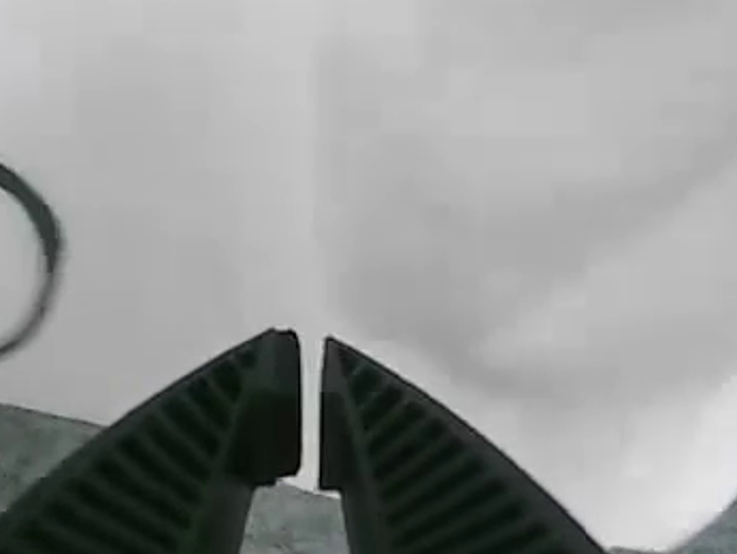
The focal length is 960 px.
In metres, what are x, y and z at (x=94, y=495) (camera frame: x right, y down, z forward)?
(-0.028, 0.022, 0.099)

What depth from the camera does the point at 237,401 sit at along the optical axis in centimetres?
11.7

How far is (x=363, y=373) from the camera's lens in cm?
12.3

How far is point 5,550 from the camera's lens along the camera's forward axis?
0.298 ft

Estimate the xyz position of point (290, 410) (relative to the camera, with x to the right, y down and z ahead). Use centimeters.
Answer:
(-1.0, 1.7, 12.2)

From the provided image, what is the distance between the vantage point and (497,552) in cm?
9.5

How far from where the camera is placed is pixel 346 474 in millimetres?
113

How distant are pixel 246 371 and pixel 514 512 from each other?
0.04m

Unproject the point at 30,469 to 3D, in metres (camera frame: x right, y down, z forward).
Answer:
(-0.075, 0.042, 0.217)

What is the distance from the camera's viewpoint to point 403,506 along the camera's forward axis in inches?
3.98

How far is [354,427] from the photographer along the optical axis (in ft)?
0.37

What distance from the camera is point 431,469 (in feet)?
0.35

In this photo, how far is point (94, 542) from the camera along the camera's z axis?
0.307 ft
